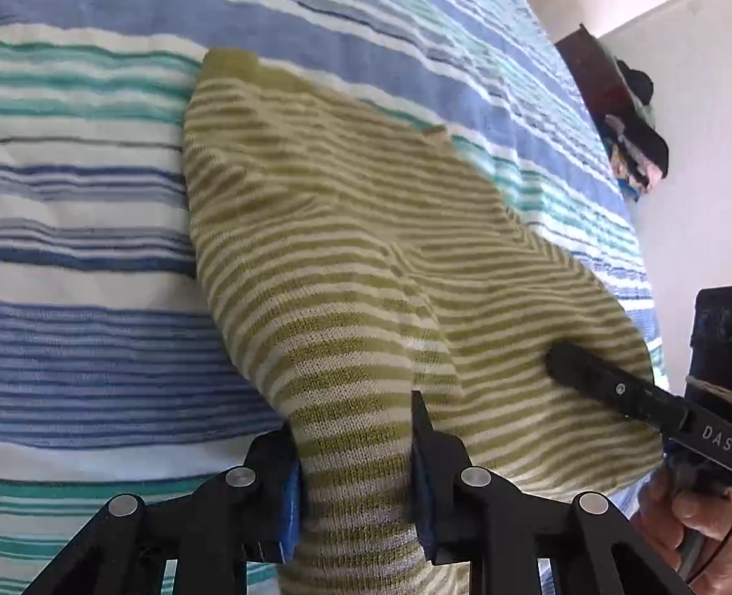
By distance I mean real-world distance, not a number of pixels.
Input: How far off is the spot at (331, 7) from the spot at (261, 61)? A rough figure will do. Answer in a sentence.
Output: distance from the spot at (261, 61) to the spot at (331, 7) is roughly 4 inches
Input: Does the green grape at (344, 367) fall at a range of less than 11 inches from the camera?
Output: I can't find the green grape in this picture.
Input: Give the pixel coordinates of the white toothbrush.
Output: I can't find the white toothbrush in this picture.
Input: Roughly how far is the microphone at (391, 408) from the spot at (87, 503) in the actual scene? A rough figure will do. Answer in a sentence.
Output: There isn't a microphone in this view.
